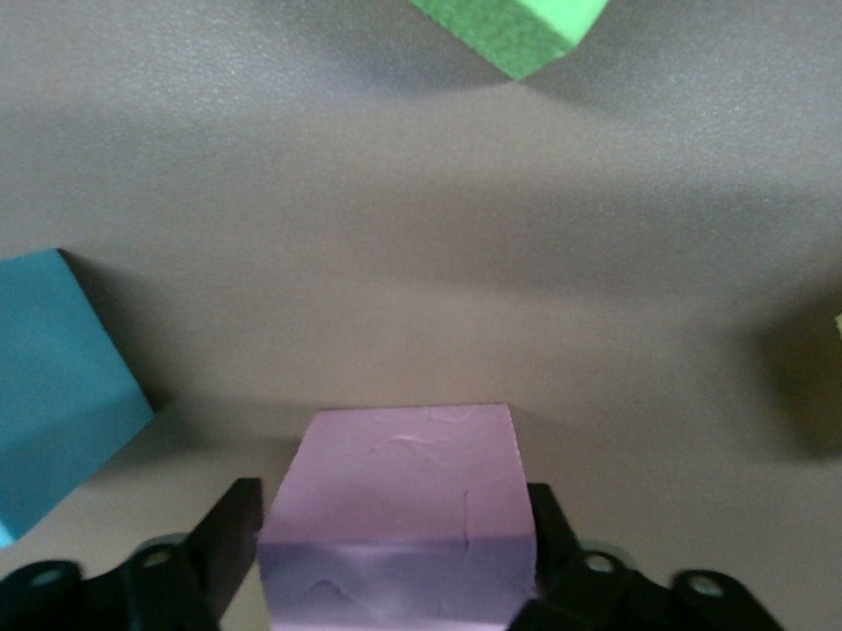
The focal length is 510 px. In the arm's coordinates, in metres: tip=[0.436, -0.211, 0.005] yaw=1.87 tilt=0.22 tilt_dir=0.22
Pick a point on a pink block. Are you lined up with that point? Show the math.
Pink block: at (399, 526)
Going straight down, the gripper lands at: (396, 485)
Offset right in the picture ≈ 0.005 m
Offset up in the picture ≈ 0.031 m (measured parallel to the ground, though from here the point appears below the landing spot)
Picture right, in the arm's axes = (cos(yaw), sin(yaw)) = (cos(1.87), sin(1.87)) = (-0.295, 0.956)
Picture up, in the arm's axes = (-sin(yaw), cos(yaw)) = (-0.956, -0.295)
Move = offset right · picture right + offset up · picture up = 0.005 · (-0.295, 0.956) + 0.031 · (-0.956, -0.295) = (-0.031, -0.004) m
Target = tip + move = (0.436, -0.211) + (-0.031, -0.004) = (0.405, -0.215) m
Distance to move = √((-0.031)² + (-0.004)²) = 0.031 m
Lined up (within 0.02 m)? 0.031 ≥ 0.02, so no
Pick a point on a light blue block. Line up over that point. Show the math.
Light blue block: at (74, 404)
Going straight down, the gripper lands at: (396, 485)
Offset right in the picture ≈ -0.086 m
Offset up in the picture ≈ 0.046 m
Picture right, in the arm's axes = (cos(yaw), sin(yaw)) = (cos(1.87), sin(1.87)) = (-0.295, 0.956)
Picture up, in the arm's axes = (-sin(yaw), cos(yaw)) = (-0.956, -0.295)
Move = offset right · picture right + offset up · picture up = -0.086 · (-0.295, 0.956) + 0.046 · (-0.956, -0.295) = (-0.019, -0.096) m
Target = tip + move = (0.436, -0.211) + (-0.019, -0.096) = (0.417, -0.307) m
Distance to move = √((-0.019)² + (-0.096)²) = 0.098 m
Lined up before moving (within 0.02 m)? 0.098 ≥ 0.02, so no
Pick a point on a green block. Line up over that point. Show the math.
Green block: at (521, 36)
Going straight down, the gripper lands at: (396, 485)
Offset right in the picture ≈ 0.031 m
Offset up in the picture ≈ 0.131 m
Picture right, in the arm's axes = (cos(yaw), sin(yaw)) = (cos(1.87), sin(1.87)) = (-0.295, 0.956)
Picture up, in the arm's axes = (-sin(yaw), cos(yaw)) = (-0.956, -0.295)
Move = offset right · picture right + offset up · picture up = 0.031 · (-0.295, 0.956) + 0.131 · (-0.956, -0.295) = (-0.134, -0.009) m
Target = tip + move = (0.436, -0.211) + (-0.134, -0.009) = (0.302, -0.220) m
Distance to move = √((-0.134)² + (-0.009)²) = 0.134 m
Lined up before moving (within 0.02 m)? 0.134 ≥ 0.02, so no
